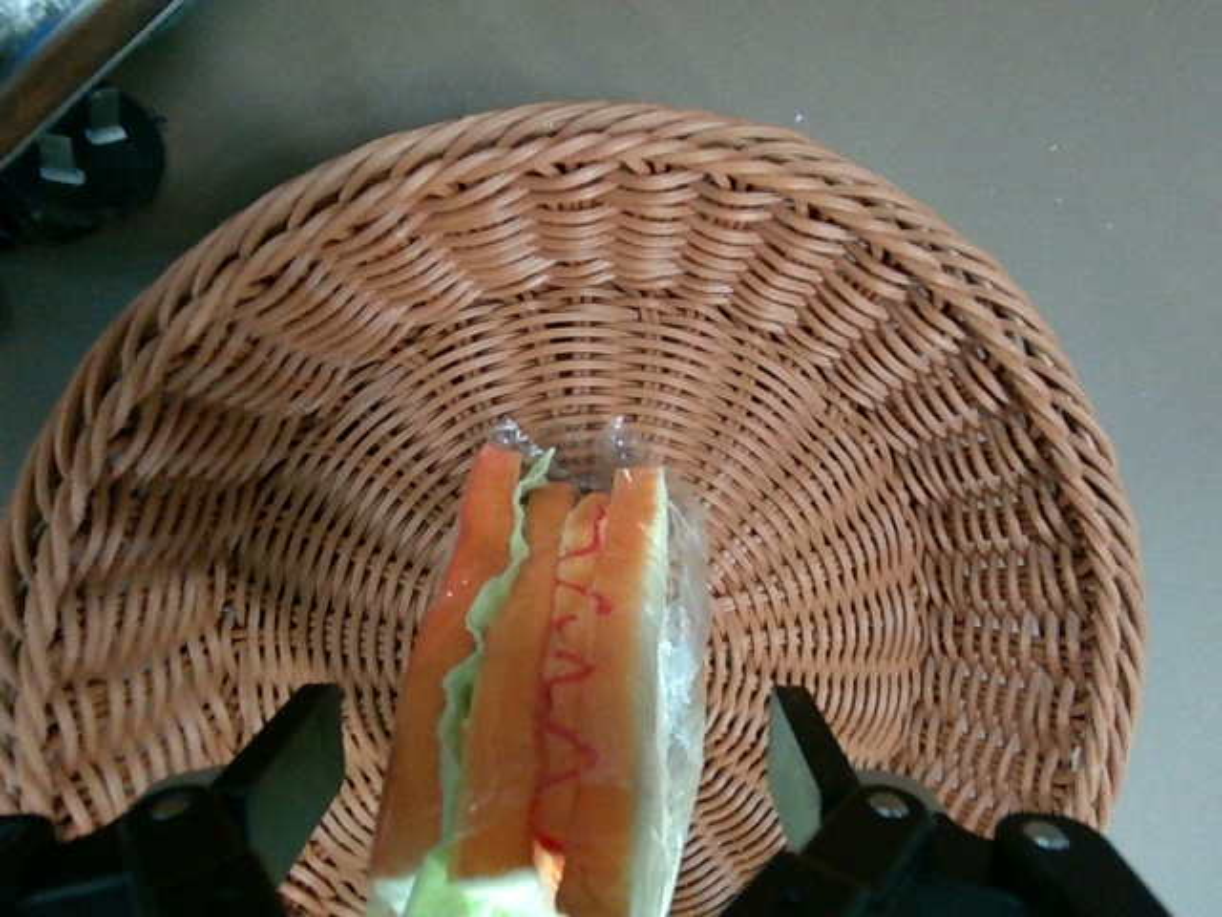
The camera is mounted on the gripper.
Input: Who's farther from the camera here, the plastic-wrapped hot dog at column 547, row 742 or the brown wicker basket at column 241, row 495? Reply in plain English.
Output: I think the brown wicker basket.
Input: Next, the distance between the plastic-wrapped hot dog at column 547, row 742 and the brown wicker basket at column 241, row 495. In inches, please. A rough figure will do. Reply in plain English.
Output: 5 in
